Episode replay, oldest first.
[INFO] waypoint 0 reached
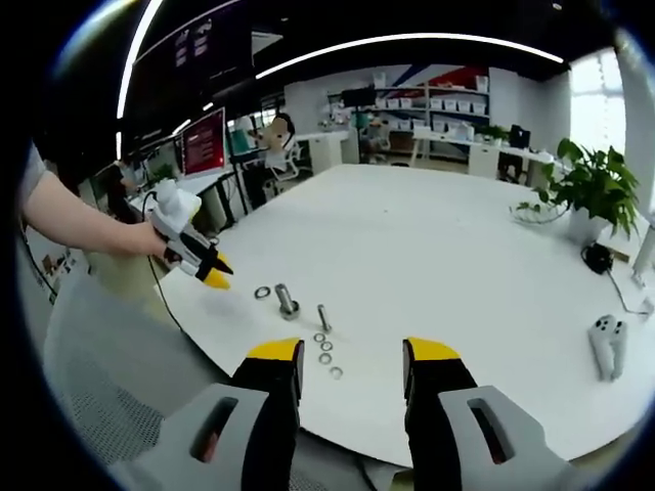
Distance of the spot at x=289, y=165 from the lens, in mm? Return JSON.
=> {"estimate_mm": 2530}
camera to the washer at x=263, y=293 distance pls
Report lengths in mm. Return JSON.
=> {"estimate_mm": 410}
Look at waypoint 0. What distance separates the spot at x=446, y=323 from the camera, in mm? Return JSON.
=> {"estimate_mm": 306}
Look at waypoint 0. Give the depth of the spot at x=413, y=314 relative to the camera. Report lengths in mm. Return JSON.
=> {"estimate_mm": 332}
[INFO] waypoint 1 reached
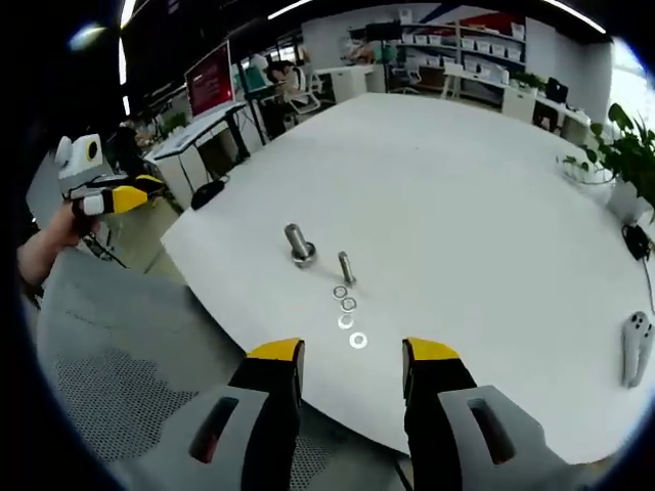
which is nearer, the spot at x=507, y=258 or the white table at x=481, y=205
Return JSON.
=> {"estimate": "spot at x=507, y=258"}
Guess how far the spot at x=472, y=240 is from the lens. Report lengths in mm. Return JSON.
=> {"estimate_mm": 283}
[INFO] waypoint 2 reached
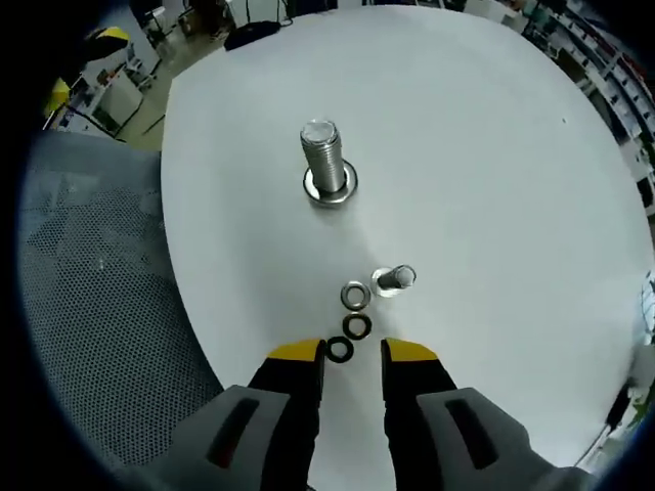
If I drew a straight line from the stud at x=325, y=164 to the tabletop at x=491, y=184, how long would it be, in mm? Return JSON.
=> {"estimate_mm": 147}
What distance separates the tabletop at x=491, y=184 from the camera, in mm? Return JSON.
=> {"estimate_mm": 153}
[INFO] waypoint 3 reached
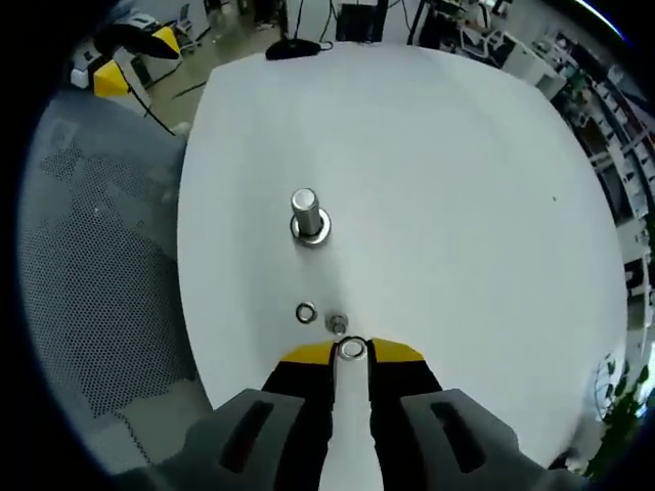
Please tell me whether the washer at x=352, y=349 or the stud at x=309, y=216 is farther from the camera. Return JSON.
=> {"estimate": "stud"}
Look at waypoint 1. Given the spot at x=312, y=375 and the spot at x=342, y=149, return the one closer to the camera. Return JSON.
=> {"estimate": "spot at x=312, y=375"}
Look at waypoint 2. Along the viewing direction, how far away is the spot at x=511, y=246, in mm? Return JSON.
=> {"estimate_mm": 141}
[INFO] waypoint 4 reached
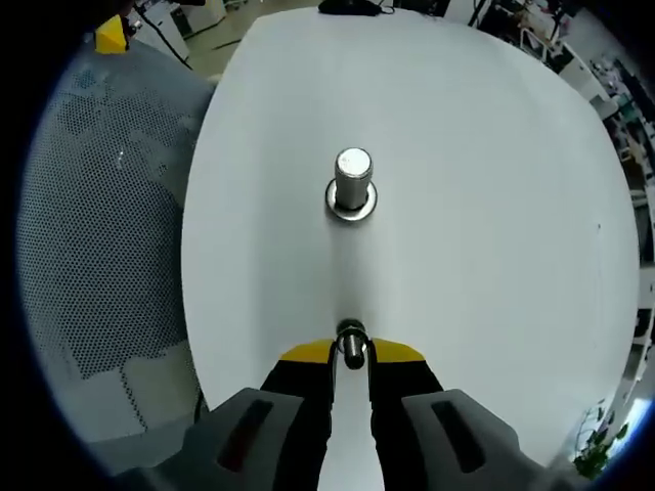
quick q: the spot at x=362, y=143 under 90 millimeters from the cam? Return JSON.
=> {"estimate": false}
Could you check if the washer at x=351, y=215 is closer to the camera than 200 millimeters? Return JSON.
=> {"estimate": true}
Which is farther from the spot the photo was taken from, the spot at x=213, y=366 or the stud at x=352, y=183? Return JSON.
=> {"estimate": "spot at x=213, y=366"}
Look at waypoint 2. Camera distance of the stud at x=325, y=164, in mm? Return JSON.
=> {"estimate_mm": 107}
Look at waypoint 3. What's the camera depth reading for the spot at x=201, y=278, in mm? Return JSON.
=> {"estimate_mm": 184}
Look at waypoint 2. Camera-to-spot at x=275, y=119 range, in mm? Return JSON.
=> {"estimate_mm": 176}
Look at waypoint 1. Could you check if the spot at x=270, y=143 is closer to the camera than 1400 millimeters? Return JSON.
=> {"estimate": true}
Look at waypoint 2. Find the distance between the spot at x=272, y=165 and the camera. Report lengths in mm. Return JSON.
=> {"estimate_mm": 164}
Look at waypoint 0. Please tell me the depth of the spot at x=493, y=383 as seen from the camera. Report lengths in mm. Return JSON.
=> {"estimate_mm": 201}
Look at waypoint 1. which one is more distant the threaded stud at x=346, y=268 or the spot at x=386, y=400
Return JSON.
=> {"estimate": "threaded stud at x=346, y=268"}
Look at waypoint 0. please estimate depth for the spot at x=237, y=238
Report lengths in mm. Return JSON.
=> {"estimate_mm": 615}
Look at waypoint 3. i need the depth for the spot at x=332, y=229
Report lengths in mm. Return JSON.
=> {"estimate_mm": 206}
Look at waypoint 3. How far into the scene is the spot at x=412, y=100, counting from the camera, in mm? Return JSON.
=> {"estimate_mm": 272}
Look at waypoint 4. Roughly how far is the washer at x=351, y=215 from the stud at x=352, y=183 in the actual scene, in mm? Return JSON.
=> {"estimate_mm": 43}
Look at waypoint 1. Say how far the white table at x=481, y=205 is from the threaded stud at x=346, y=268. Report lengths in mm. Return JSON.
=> {"estimate_mm": 270}
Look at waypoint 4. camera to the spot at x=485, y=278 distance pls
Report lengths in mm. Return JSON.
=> {"estimate_mm": 156}
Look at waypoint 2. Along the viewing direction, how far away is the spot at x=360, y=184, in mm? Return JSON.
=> {"estimate_mm": 156}
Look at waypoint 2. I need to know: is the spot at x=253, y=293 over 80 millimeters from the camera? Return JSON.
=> {"estimate": true}
